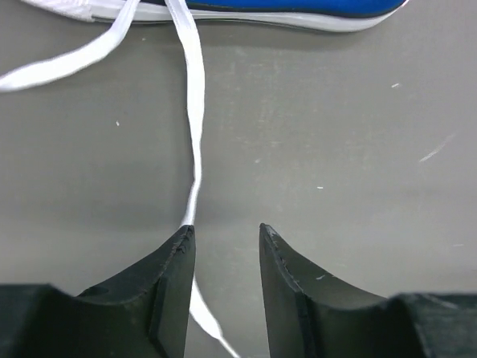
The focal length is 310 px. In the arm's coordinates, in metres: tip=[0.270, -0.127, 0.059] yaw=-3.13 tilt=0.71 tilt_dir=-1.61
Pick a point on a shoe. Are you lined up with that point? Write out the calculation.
Shoe: at (326, 15)
Spot straight below the gripper: (224, 211)
Gap right in the image: about 0.052 m
Gap up in the image: about 0.106 m
Image right, in the arm's axes = (cos(yaw), sin(yaw)) = (cos(-3.13), sin(-3.13)) = (-1.000, -0.012)
Image up, in the arm's axes = (-sin(yaw), cos(yaw)) = (0.012, -1.000)
Move = gap right * image right + gap up * image up = 0.052 * (-1.000, -0.012) + 0.106 * (0.012, -1.000) = (-0.051, -0.107) m
Target = tip + move = (0.270, -0.127) + (-0.051, -0.107) = (0.219, -0.234) m
Distance to move = sqrt((-0.051)^2 + (-0.107)^2) = 0.119 m
Lined up (within 0.02 m)? 0.119 >= 0.02, so no
